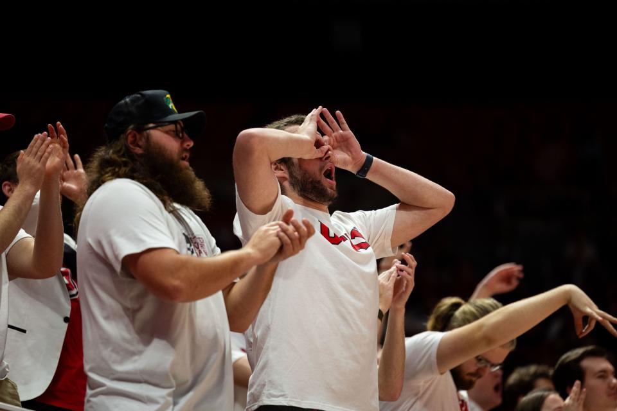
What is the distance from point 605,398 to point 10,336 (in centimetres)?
339

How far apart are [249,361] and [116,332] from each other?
1.21 metres

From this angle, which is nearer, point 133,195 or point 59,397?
point 133,195

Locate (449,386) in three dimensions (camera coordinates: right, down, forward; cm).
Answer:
(70, 90, 742)

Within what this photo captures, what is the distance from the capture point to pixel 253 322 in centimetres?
511

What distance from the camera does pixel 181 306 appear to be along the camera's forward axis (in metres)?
4.28

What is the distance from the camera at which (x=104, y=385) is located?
4.10 metres

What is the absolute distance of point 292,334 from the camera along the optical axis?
4828mm

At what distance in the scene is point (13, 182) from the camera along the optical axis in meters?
6.41

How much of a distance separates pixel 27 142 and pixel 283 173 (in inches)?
56.1

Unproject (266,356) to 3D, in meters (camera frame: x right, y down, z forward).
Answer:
(-0.14, 0.49, 4.84)

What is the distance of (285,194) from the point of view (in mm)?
5687

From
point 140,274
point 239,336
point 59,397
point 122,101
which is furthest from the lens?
point 239,336

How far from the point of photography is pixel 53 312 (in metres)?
6.27

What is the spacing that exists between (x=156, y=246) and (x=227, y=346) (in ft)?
2.05

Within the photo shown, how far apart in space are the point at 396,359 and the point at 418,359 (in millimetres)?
643

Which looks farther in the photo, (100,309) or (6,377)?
(6,377)

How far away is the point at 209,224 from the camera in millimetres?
15781

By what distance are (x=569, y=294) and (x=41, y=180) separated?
8.39 ft

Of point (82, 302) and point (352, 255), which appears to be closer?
point (82, 302)

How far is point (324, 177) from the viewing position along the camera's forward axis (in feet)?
18.3

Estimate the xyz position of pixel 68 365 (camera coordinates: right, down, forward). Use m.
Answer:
(-1.03, 0.69, 6.43)

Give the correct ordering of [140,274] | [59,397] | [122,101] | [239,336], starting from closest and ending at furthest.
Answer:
1. [140,274]
2. [122,101]
3. [59,397]
4. [239,336]
